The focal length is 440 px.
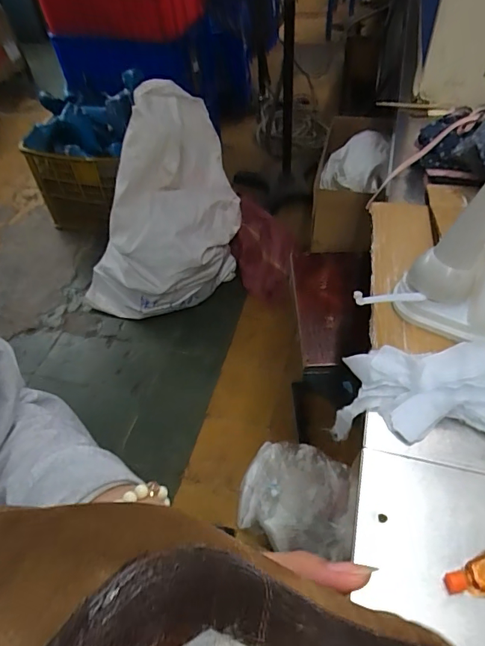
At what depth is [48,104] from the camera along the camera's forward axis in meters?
1.688

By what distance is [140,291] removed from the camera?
148.9 cm

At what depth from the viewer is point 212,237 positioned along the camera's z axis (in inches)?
57.16

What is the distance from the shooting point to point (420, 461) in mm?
420

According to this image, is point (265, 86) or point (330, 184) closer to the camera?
point (330, 184)

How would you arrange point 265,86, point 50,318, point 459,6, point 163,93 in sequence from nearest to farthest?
point 459,6 < point 163,93 < point 50,318 < point 265,86

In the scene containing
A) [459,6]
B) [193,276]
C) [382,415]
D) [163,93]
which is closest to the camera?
[382,415]

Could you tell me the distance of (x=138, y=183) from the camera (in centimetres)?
137.6

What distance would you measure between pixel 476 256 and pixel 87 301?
145.1 cm

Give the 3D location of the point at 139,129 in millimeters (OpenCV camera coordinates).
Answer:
(-311, -589, 1324)

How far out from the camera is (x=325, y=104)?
259.7 centimetres

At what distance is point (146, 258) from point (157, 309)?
0.198 meters

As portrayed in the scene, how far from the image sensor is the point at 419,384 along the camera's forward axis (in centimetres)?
44.0

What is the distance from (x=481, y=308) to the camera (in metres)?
0.463

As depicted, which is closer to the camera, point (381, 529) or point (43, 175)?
point (381, 529)

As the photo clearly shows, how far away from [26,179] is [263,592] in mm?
2411

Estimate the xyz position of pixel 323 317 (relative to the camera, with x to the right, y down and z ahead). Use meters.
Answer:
(0.155, -0.011, 0.834)

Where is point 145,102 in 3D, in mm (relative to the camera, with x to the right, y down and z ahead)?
(-288, -654, 1294)

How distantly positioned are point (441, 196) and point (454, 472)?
0.431 m

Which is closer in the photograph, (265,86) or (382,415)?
(382,415)

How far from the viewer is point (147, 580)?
88 mm

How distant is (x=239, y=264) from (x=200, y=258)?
323 millimetres

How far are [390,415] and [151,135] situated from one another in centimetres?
120.6
